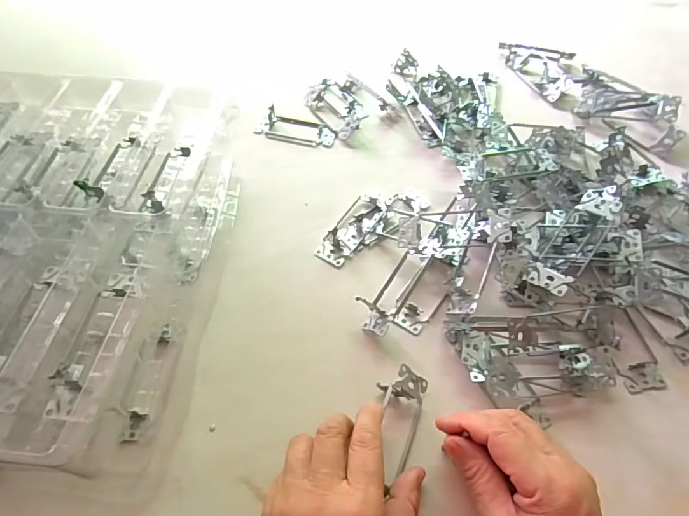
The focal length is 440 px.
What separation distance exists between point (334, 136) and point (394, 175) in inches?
3.82

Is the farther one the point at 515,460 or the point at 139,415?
the point at 139,415

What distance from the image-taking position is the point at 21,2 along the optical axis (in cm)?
76.1

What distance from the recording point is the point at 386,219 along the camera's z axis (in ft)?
1.54

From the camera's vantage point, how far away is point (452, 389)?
373 millimetres

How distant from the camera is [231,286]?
435 mm

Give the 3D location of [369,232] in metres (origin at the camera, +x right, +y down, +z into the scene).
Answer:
(0.027, -0.026, 0.465)

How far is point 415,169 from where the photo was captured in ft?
1.72

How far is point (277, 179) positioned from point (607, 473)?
417mm

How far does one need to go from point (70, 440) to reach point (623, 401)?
39.7 cm

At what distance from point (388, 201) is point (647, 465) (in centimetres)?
32.4

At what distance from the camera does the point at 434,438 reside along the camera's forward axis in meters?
0.35

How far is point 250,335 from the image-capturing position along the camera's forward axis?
0.41 meters

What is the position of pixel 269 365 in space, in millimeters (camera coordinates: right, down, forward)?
(-67, 95, 395)

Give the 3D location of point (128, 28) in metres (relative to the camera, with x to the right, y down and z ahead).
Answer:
(-0.380, -0.404, 0.785)

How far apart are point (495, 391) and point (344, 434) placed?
133 mm

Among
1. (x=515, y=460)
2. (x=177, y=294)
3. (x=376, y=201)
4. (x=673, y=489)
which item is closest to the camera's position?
(x=515, y=460)

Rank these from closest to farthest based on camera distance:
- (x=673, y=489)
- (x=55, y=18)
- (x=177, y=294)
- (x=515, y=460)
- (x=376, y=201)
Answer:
(x=515, y=460) < (x=673, y=489) < (x=177, y=294) < (x=376, y=201) < (x=55, y=18)

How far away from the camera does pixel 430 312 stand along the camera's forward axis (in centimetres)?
41.4

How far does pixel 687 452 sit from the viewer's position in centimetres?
34.0

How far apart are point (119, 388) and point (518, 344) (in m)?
0.33

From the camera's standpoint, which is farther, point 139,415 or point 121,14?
point 121,14
